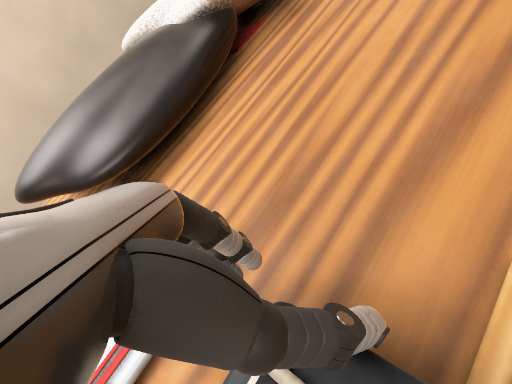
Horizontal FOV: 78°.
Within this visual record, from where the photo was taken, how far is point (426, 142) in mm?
247

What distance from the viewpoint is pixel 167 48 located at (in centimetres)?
58.7

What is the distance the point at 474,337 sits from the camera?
0.511 ft

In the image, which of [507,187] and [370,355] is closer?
[370,355]

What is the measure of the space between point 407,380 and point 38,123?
69.68 inches

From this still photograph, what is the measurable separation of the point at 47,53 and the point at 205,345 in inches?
70.73

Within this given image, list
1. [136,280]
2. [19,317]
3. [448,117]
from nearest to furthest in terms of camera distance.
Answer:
[19,317] → [136,280] → [448,117]

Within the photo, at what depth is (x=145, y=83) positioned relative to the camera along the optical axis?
54.1 cm

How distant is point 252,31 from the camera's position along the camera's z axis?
70.9cm

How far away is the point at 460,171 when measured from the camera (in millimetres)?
215

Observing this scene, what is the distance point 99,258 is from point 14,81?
5.745ft

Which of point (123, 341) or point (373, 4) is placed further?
point (373, 4)

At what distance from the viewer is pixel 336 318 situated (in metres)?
0.11

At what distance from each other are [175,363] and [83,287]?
0.726 feet

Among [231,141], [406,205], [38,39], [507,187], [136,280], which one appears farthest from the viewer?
[38,39]

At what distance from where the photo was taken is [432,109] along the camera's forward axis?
26.5 cm

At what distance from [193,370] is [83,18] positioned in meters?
1.79

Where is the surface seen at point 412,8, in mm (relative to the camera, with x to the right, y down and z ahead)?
(190, -223, 387)

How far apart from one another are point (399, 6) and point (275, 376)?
1.491 ft

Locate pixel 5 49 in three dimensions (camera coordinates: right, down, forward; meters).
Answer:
(-1.074, -0.611, 1.363)

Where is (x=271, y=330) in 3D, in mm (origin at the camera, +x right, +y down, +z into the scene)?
(5, 41, 93)

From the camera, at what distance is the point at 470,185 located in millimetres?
205

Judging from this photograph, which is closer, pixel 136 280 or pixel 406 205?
pixel 136 280
